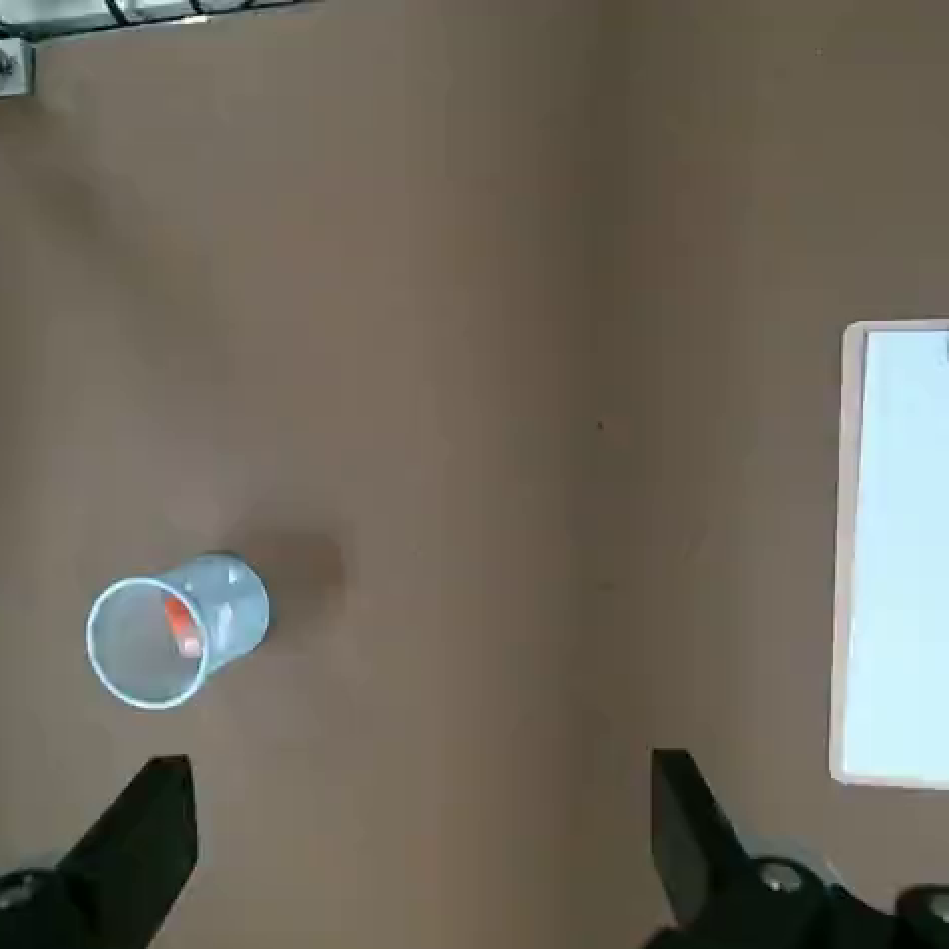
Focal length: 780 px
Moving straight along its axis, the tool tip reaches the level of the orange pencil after 38.8cm.
